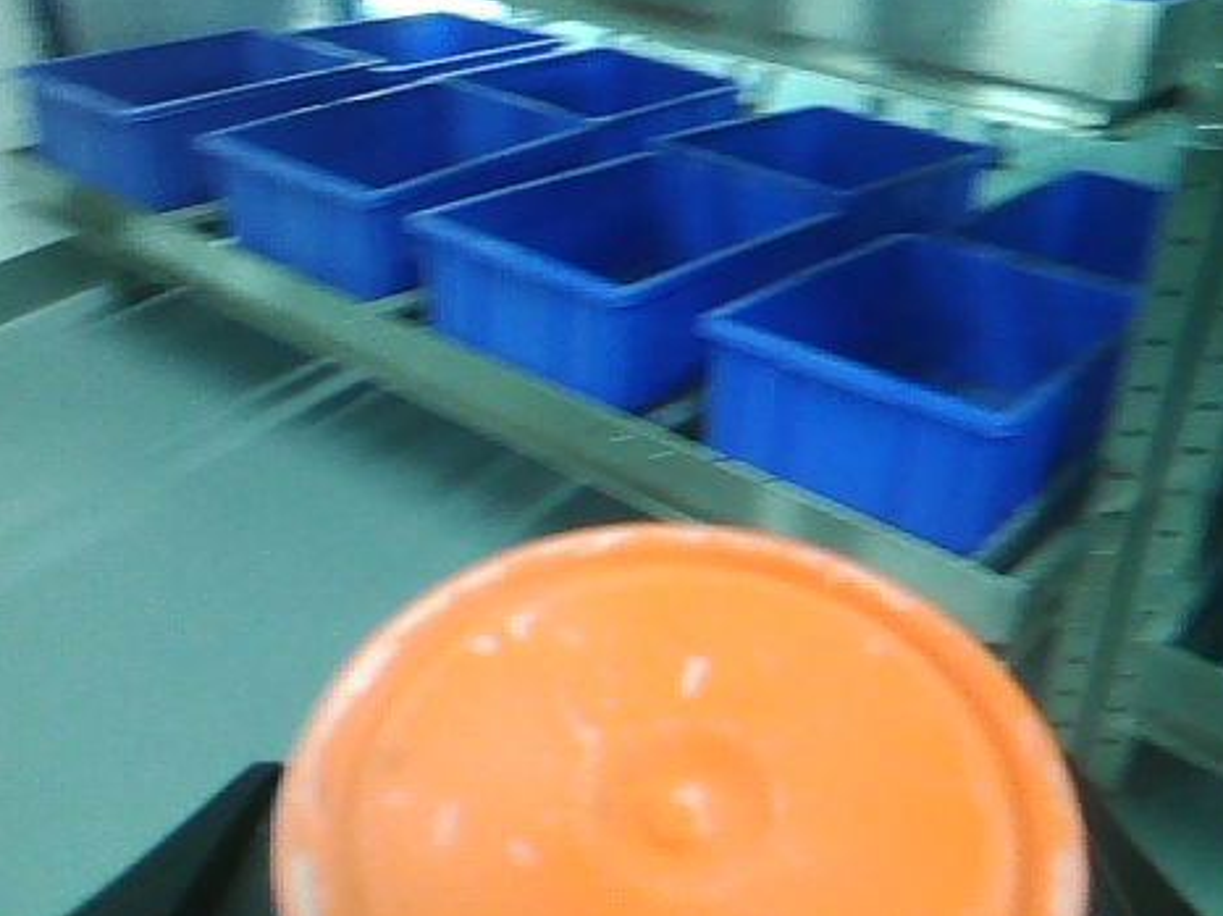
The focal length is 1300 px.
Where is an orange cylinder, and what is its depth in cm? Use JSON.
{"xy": [678, 843], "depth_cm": 8.4}
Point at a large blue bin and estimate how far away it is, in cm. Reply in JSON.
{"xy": [124, 116], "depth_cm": 180.2}
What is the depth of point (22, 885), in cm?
136.1
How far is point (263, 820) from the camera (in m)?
0.105
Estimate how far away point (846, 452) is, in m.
1.321
